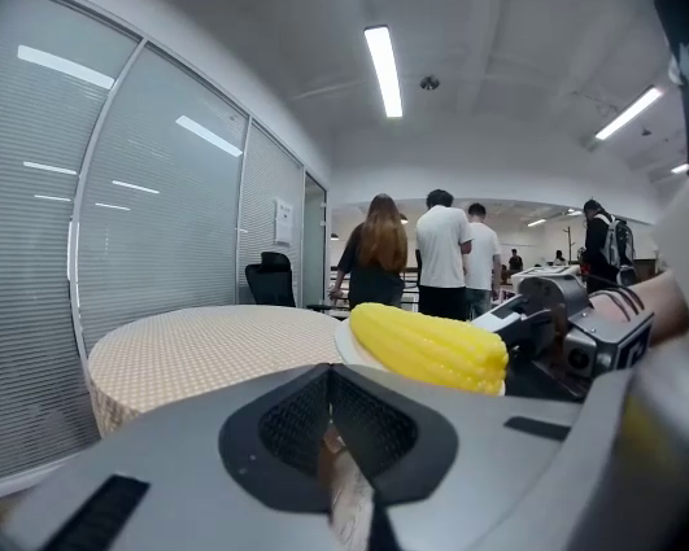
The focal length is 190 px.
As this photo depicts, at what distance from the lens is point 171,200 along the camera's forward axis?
2.796ft

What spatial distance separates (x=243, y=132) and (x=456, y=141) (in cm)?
313.8

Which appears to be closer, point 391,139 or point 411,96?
point 411,96

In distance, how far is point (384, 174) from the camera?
302.3cm

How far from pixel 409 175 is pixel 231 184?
8.806 ft

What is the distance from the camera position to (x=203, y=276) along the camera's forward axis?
3.670ft

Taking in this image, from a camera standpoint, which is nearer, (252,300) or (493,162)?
(252,300)

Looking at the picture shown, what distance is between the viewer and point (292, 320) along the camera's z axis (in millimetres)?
881

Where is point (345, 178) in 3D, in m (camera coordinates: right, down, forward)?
(0.046, -1.691, 3.202)

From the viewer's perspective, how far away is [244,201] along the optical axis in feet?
4.749

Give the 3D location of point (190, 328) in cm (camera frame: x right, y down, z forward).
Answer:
(-61.6, 22.2, 64.0)

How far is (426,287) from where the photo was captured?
1580 millimetres

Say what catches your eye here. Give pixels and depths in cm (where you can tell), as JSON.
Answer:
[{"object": "table", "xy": [205, 346], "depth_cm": 51.9}, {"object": "corn", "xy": [427, 344]}]

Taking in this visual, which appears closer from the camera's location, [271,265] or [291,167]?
[271,265]

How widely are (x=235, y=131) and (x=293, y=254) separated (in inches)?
55.58

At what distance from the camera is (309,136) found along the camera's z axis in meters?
2.439

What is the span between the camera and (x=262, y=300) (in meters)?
1.451

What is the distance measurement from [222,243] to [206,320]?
2.394 feet
